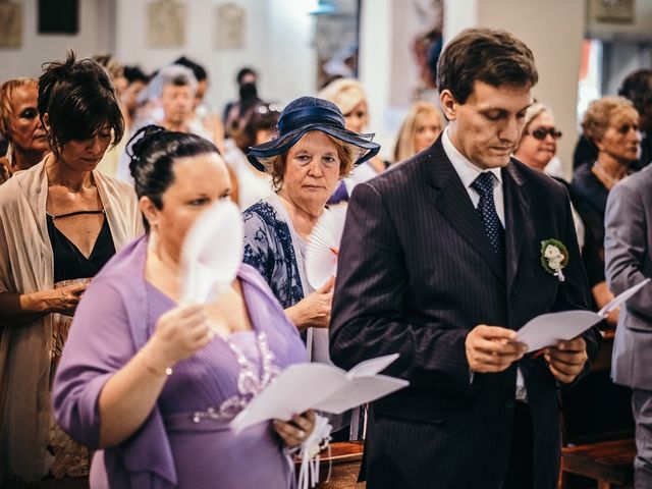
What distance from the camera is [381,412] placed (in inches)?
105

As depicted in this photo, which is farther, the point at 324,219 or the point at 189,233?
the point at 324,219

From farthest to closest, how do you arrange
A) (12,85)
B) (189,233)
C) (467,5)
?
1. (467,5)
2. (12,85)
3. (189,233)

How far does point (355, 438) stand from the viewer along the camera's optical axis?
361cm

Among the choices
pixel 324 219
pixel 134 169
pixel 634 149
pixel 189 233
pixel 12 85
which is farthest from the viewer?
pixel 634 149

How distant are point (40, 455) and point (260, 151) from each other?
4.13ft

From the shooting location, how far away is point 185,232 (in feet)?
7.35

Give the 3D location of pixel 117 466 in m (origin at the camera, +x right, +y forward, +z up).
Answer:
(-0.44, 2.26, -0.47)

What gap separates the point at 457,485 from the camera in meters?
2.60

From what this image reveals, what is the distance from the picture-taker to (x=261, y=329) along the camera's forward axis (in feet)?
7.82

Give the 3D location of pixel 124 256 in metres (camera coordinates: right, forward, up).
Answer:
(-0.44, 2.34, -0.03)

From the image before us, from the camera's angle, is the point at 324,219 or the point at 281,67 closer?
the point at 324,219

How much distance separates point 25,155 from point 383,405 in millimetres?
2181

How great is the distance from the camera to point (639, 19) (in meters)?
11.3

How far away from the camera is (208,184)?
7.38 ft

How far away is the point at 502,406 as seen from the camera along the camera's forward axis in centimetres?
258

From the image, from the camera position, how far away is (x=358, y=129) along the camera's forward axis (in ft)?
20.4

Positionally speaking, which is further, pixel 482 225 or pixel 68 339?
pixel 482 225

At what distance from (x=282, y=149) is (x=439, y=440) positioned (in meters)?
1.36

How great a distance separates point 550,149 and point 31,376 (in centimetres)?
345

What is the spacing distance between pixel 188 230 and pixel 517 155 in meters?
4.16

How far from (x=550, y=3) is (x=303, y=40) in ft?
22.1

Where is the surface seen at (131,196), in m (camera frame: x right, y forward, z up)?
(-0.68, 3.74, 0.17)
